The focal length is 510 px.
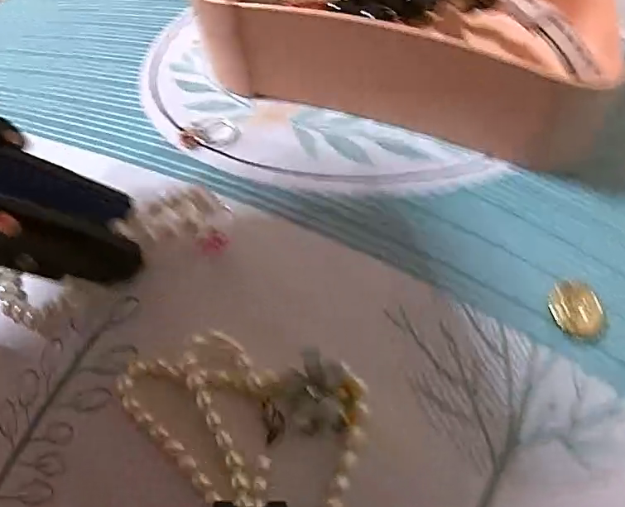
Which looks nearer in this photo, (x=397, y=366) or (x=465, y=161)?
(x=397, y=366)

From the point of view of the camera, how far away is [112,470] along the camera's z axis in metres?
0.128

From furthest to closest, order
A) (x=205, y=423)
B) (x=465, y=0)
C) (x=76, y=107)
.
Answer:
(x=76, y=107), (x=465, y=0), (x=205, y=423)

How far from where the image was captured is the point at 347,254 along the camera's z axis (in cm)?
16.5

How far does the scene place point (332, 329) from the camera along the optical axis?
0.150 metres

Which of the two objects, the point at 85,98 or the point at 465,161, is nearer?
the point at 465,161

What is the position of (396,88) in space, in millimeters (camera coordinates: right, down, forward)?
(32, -63, 183)

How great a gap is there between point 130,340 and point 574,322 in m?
0.141

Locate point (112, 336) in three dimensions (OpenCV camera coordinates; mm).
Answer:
(-64, 25, 153)

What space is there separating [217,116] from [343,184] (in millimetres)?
67

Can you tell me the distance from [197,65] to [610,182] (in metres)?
0.190

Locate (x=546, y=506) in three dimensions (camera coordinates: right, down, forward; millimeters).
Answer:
(68, 65, 117)

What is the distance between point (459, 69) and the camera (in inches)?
6.40

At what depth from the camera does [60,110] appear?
229 millimetres

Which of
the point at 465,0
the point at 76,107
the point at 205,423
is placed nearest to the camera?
the point at 205,423

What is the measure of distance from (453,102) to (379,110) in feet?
0.102

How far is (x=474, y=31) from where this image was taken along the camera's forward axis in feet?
0.785

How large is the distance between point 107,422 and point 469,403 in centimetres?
10.8

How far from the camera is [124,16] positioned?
27.9 centimetres

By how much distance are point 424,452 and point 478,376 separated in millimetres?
28

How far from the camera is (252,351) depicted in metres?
0.147

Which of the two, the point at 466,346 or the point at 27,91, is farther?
the point at 27,91

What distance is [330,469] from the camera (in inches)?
4.98
